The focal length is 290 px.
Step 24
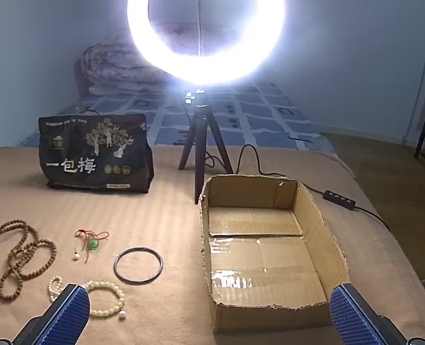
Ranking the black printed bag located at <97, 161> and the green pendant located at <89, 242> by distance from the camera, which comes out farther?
black printed bag
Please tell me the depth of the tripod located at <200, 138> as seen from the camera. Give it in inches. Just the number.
21
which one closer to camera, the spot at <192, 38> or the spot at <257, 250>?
spot at <257, 250>
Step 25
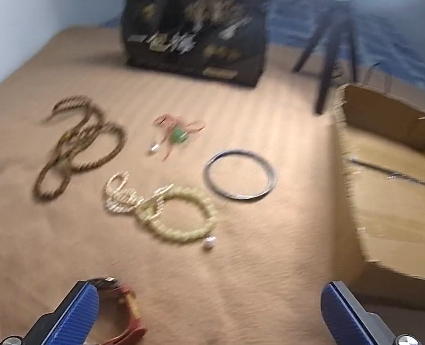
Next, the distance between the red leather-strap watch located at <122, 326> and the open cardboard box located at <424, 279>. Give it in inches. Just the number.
9
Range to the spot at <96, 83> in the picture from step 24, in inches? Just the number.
47
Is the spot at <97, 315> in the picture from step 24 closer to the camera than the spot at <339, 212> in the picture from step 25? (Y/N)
N
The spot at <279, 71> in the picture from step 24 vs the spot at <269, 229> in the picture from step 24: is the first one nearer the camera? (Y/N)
N
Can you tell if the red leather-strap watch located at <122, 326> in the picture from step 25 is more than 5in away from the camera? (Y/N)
Y
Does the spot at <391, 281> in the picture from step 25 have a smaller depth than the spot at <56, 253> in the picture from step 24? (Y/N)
Y
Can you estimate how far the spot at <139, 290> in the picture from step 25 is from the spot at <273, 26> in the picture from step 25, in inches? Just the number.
29
